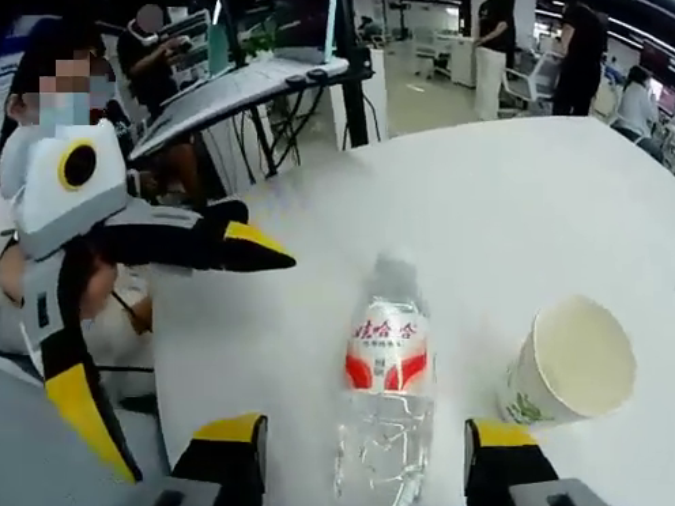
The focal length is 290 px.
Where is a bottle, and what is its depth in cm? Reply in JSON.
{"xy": [385, 401], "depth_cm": 13.5}
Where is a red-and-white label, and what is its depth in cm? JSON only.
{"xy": [385, 357], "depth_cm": 14.8}
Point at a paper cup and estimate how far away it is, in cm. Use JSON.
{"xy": [585, 333], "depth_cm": 12.6}
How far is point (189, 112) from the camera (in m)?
0.236
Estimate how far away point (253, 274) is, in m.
0.265
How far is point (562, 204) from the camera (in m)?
0.296
